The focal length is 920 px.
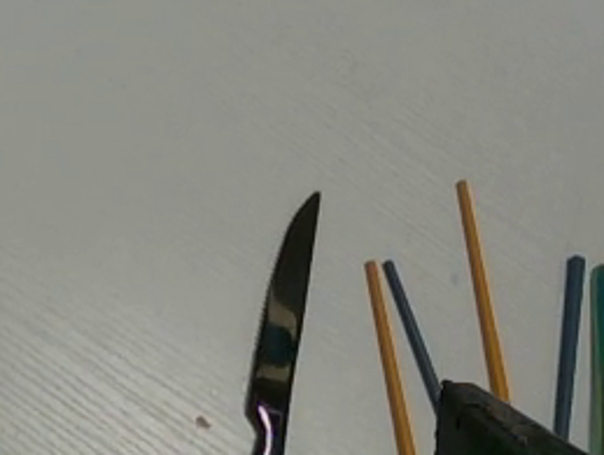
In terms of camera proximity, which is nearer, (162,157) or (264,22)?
(162,157)

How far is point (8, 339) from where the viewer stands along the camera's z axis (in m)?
0.38

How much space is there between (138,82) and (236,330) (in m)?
0.13

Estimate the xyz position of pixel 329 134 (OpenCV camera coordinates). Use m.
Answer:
(0.013, -0.047, 0.479)

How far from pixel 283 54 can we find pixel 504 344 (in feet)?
0.61

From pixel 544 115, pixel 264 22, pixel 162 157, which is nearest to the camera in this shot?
pixel 162 157

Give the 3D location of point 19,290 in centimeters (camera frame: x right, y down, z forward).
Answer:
(-12.4, 2.8, 39.3)

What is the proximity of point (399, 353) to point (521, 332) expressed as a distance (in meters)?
0.07

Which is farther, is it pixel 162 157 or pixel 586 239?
pixel 586 239

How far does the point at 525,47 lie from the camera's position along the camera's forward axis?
0.55 meters

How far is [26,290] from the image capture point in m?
0.39

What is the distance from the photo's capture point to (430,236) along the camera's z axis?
0.48 meters

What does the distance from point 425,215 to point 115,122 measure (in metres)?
0.16

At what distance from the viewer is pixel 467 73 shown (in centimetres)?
52.6

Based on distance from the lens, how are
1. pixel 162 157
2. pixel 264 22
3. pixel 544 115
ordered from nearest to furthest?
pixel 162 157
pixel 264 22
pixel 544 115

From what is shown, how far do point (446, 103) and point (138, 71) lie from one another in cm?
16.9

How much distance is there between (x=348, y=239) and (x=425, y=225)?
0.146 feet

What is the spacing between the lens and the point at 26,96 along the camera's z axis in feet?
1.41

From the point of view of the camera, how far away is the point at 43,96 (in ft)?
1.42

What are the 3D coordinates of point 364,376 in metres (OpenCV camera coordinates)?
(0.029, 0.071, 0.433)

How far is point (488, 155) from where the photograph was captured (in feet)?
1.67

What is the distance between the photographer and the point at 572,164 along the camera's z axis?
52.6 centimetres

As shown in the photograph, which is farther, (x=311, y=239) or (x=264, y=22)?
(x=264, y=22)
